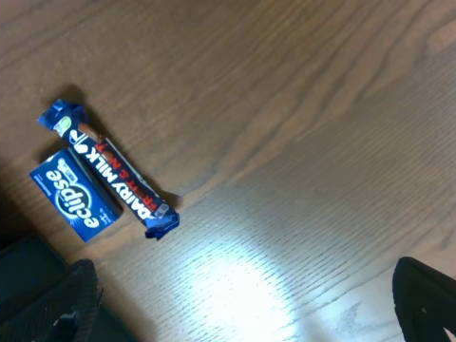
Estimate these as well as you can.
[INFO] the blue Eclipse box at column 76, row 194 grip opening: 41 millimetres.
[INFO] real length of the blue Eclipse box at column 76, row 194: 75 millimetres.
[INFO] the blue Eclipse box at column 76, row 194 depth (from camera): 267 millimetres.
